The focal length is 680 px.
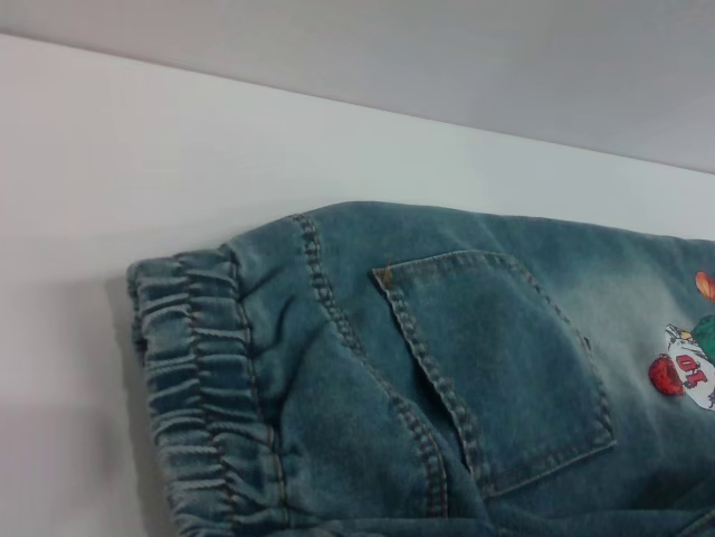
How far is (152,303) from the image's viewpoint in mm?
253

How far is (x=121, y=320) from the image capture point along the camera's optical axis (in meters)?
0.270

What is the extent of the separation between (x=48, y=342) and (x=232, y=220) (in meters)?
0.104

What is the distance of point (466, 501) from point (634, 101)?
0.372 meters

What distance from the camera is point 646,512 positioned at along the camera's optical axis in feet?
0.990

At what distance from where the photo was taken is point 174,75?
0.358 meters

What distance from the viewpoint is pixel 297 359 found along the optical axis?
0.907 feet

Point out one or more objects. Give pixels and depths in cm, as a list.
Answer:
- waistband (189, 368): 25.1 cm
- pocket (504, 368): 33.6 cm

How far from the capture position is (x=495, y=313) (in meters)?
0.354

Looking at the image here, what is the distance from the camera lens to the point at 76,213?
0.934ft

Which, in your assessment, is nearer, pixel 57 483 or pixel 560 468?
pixel 57 483

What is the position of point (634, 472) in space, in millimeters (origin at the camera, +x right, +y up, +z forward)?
(143, -101, 347)

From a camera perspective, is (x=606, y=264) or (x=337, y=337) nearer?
(x=337, y=337)

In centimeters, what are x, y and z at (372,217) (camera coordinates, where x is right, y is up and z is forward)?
(1.1, 2.8, 34.9)

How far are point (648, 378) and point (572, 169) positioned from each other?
18.6 cm

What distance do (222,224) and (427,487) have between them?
0.490 feet

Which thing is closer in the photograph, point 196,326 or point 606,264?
point 196,326

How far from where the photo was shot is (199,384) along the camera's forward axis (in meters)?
0.251
